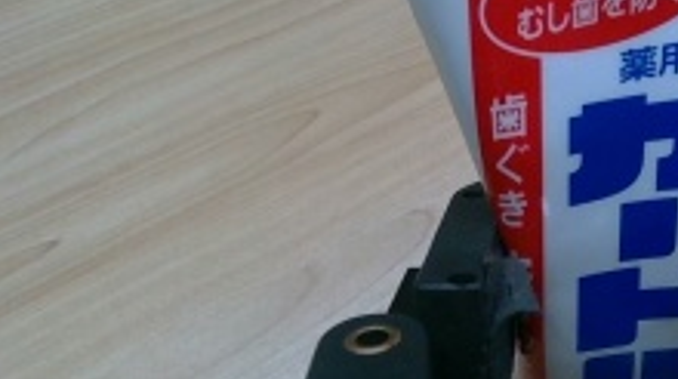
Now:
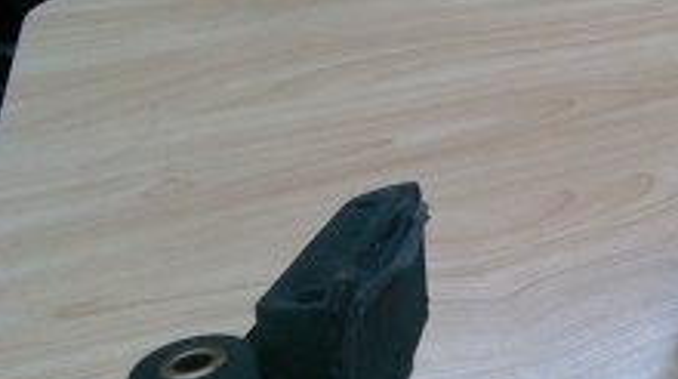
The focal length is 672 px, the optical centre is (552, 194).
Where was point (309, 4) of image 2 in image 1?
out of view
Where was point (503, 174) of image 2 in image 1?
[219, 259]
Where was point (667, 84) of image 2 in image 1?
hidden
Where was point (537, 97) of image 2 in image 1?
[266, 115]
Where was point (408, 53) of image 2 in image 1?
[81, 85]
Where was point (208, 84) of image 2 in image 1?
out of view
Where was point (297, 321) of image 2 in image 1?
on the gripper
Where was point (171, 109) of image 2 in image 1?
out of view
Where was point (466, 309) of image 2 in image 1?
out of view
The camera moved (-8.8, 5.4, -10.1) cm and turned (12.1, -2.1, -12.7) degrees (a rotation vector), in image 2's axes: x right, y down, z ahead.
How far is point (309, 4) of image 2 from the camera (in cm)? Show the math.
Match in image 1: out of view, so can't triangulate
Depth by eye ~ 40.3 cm
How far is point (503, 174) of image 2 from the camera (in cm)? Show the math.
Match in image 1: (219, 259)
Lens distortion: small
Without the rotation = (219, 259) rotated by (-12.1, 2.1, 12.7) degrees = (217, 329)
Shift in x = 217 - 503 = -286 px
Pixels from centre = 217 - 552 = -335 px
Depth = (focal length * move right - pixels from centre * move ahead) / shift = (672 * (-8.8) - (-335) * (-10.1)) / (-286) = (-5913.6 - 3383.5) / (-286) = -9297.1 / (-286) = 32.5 cm
